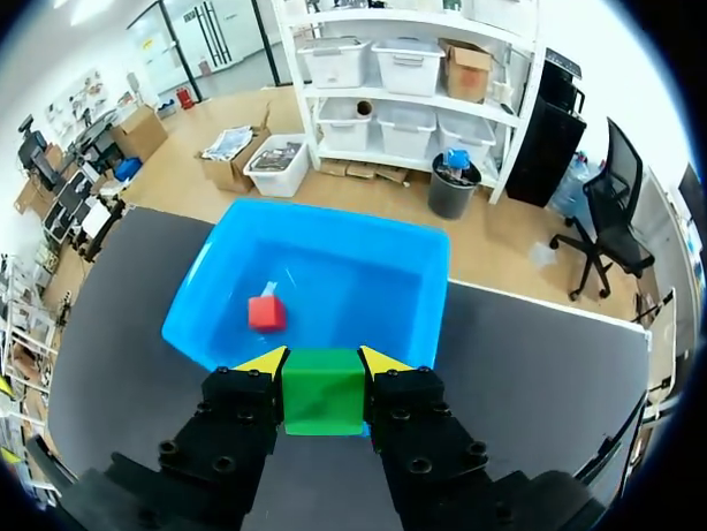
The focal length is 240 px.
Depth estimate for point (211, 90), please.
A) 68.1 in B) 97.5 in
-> B) 97.5 in
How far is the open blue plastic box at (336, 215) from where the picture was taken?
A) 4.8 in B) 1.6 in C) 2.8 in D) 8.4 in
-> D) 8.4 in
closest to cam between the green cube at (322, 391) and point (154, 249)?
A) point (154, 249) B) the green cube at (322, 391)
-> B) the green cube at (322, 391)
